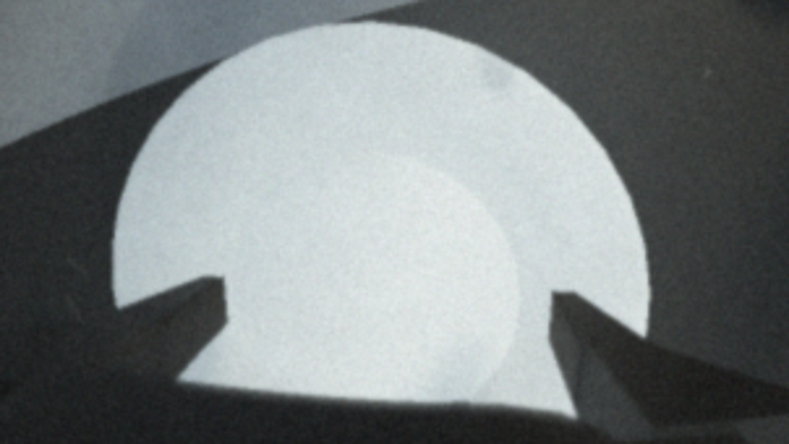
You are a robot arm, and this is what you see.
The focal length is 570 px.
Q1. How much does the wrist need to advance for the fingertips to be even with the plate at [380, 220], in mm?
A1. approx. 46 mm

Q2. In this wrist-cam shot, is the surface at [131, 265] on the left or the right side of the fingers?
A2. left

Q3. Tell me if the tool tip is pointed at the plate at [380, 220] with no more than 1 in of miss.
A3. yes

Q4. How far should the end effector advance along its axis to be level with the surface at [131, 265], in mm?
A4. approx. 32 mm

